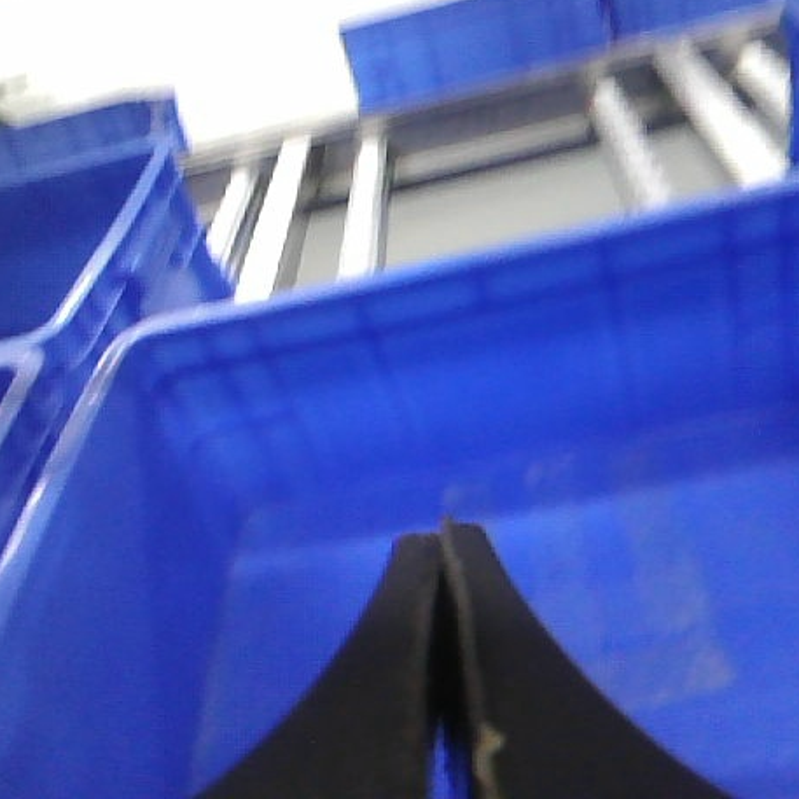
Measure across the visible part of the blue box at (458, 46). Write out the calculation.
Real size ≈ 41.5 cm
Edges: (354, 72), (598, 12)
Size in the image = √((598 - 354)² + (72 - 12)²) = 251 px
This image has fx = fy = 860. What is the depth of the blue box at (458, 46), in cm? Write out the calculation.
Distance = focal length · real size / size in the image = 860 · 41.5 / 251 = 142.2 cm
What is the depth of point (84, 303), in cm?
56.2
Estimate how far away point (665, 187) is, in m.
0.83
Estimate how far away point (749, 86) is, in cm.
101.6
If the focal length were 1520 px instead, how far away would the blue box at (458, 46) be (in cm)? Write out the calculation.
Distance = focal length · real size / size in the image = 1520 · 41.5 / 251 = 251.3 cm
